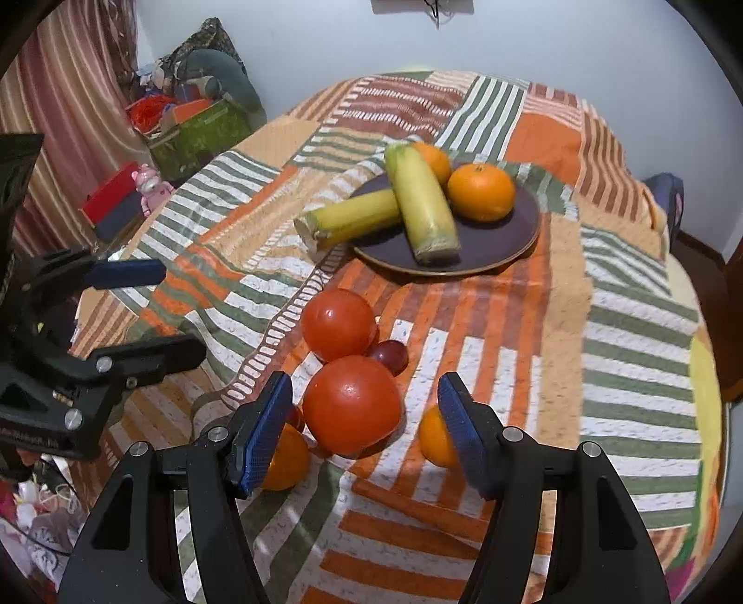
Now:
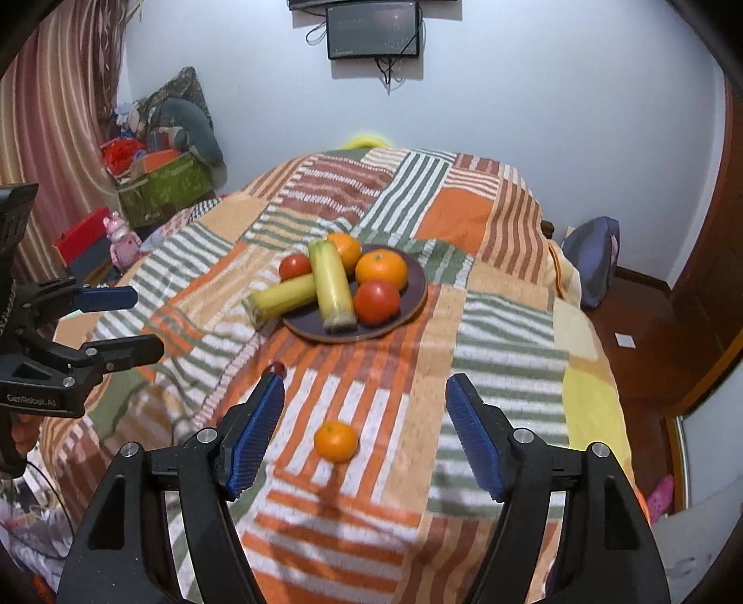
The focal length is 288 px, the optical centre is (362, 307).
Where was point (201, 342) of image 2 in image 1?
[240, 285]
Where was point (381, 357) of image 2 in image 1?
[498, 301]
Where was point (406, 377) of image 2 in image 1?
[534, 332]
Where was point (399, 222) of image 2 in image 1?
[482, 143]
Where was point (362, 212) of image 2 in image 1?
[436, 131]
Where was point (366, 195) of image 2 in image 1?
[437, 115]
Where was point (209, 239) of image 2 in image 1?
[249, 166]
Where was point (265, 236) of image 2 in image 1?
[319, 158]
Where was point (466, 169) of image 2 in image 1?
[542, 97]
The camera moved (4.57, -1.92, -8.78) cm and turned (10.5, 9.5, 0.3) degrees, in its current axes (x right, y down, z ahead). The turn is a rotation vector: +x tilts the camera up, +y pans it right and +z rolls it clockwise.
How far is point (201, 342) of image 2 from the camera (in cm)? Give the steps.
Same point in image 1: (240, 285)
Lens distortion: too large to triangulate
Depth by eye ≈ 31.9 cm
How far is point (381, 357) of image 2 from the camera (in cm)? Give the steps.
Same point in image 1: (498, 301)
Lens distortion: too large to triangulate
Depth by eye ≈ 28.5 cm
